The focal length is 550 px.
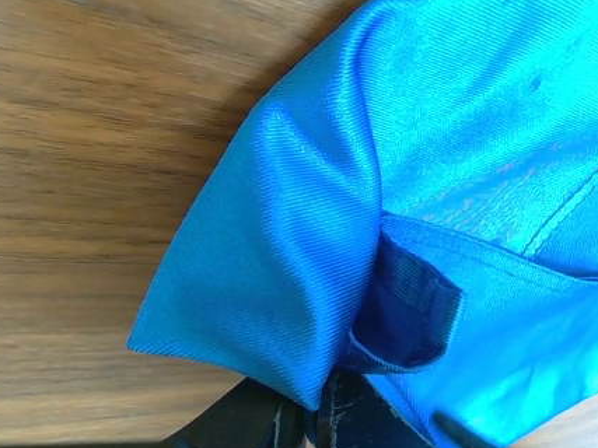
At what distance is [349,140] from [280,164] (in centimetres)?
1.4

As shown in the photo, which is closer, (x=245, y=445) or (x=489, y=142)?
(x=245, y=445)

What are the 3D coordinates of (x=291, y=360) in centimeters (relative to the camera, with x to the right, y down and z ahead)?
(-0.1, 2.6, 10.3)

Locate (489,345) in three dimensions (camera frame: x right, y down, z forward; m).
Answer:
(0.072, 0.046, 0.198)

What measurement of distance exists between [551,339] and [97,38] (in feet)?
0.658

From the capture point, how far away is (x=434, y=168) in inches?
5.02

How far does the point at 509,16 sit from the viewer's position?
0.105 m

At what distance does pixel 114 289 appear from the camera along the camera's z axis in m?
0.127

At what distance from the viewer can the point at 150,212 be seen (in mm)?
115

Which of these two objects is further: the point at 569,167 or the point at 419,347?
the point at 569,167

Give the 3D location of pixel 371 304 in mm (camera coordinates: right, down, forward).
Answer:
(17, 19, 126)

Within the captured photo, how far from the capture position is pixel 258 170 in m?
0.101

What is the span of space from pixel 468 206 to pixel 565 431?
27.5 centimetres

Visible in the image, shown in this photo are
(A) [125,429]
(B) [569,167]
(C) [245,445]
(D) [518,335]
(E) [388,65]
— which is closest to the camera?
(C) [245,445]

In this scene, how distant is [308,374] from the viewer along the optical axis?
10.1cm

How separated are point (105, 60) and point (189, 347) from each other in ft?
0.185

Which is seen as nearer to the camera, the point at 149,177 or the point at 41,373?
the point at 149,177

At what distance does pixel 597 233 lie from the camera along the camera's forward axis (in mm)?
173

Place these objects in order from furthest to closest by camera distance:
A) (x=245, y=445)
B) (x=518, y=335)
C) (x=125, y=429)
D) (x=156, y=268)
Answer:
1. (x=518, y=335)
2. (x=125, y=429)
3. (x=156, y=268)
4. (x=245, y=445)

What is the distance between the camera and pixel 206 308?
0.111 meters

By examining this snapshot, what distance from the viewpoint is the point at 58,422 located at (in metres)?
0.154

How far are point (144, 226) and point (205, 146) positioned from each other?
2.3 centimetres

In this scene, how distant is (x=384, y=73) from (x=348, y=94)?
11 mm
